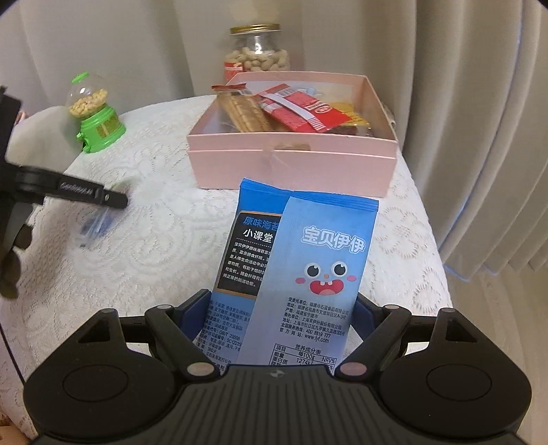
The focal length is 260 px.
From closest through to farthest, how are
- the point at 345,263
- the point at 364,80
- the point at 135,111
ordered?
the point at 345,263 < the point at 364,80 < the point at 135,111

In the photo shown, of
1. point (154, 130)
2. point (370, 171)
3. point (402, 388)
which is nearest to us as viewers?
point (402, 388)

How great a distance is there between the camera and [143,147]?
0.362m

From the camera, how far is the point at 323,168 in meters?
0.235

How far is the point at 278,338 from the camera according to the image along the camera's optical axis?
108 millimetres

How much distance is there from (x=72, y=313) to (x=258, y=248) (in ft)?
0.673

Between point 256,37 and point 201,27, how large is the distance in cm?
12.5

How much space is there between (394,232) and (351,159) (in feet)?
0.251

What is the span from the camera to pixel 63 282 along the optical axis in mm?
204

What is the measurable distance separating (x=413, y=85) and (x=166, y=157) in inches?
16.79

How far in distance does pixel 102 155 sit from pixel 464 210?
764 millimetres

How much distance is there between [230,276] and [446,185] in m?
0.559

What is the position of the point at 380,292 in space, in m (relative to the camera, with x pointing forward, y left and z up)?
(0.179, -0.080, -0.053)

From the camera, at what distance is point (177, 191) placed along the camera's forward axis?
0.922 ft

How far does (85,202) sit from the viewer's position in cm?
20.0

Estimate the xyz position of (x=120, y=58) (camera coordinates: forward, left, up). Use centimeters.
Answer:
(40.8, 33.3, 35.8)

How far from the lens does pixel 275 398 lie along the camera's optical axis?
0.046 m

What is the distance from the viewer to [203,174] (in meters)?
0.265

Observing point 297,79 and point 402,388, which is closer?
point 402,388

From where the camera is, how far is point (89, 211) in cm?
27.6

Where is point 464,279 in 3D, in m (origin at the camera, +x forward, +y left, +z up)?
(0.690, -0.643, -0.187)

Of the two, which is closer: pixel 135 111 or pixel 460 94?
pixel 460 94

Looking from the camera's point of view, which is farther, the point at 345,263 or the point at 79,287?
the point at 79,287
